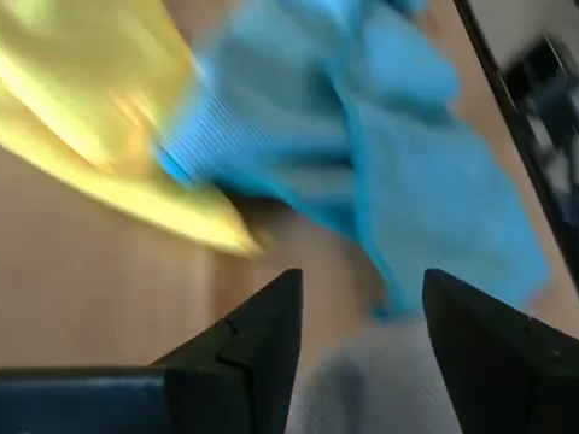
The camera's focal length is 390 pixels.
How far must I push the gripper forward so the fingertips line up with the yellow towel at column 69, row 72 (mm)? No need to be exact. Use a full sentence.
The yellow towel at column 69, row 72 lies ahead of the gripper tips, along the gripper axis, by 63 millimetres.
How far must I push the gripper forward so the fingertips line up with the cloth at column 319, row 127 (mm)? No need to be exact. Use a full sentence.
The cloth at column 319, row 127 lies ahead of the gripper tips, along the gripper axis, by 79 millimetres.
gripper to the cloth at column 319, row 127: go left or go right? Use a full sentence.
The lateral correction needed for the cloth at column 319, row 127 is to the left.
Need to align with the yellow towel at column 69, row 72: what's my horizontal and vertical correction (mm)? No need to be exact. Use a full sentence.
In its own frame, the gripper should go toward the yellow towel at column 69, row 72 by 112 millimetres to the left and 58 millimetres up.
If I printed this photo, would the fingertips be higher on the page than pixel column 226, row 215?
No.
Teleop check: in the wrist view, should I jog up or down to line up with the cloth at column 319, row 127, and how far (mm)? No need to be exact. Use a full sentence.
In the gripper's frame, the cloth at column 319, row 127 sits relative to its pointing line, up or down, at 35 millimetres up.
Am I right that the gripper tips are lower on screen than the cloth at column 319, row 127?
Yes.
